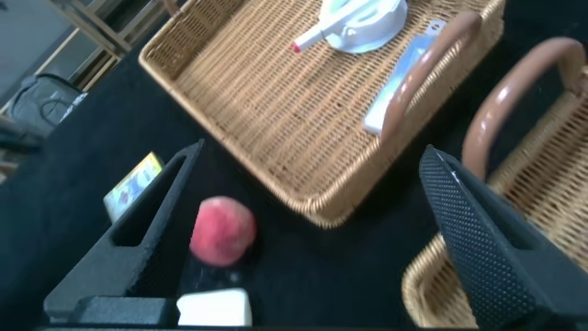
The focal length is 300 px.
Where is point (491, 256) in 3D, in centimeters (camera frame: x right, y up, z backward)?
(5.5, -2.4, -8.1)

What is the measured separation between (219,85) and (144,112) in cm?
14.8

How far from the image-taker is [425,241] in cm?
26.6

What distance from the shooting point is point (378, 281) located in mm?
266

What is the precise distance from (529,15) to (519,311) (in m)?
0.369

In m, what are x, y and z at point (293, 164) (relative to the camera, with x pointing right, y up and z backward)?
(0.002, 0.006, -0.349)

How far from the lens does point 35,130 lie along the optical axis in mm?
1370

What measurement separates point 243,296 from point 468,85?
1.030ft

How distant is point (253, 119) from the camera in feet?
1.286

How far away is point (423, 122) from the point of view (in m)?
0.295

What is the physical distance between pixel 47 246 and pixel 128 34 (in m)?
1.554

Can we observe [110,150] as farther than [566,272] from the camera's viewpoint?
Yes

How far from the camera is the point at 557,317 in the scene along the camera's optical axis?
6.2 centimetres

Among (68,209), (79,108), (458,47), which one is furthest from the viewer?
(79,108)

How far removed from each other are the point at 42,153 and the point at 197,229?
0.478 metres

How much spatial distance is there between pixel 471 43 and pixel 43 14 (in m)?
1.912

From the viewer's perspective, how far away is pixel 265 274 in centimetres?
30.6

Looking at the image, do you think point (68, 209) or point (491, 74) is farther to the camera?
point (68, 209)

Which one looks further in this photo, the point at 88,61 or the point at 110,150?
the point at 88,61

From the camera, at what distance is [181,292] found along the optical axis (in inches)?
13.07

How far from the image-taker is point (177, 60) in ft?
1.507

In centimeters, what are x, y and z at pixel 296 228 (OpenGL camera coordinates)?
(0.5, -6.2, -31.4)

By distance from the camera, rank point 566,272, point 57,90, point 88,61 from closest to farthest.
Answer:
point 566,272
point 57,90
point 88,61
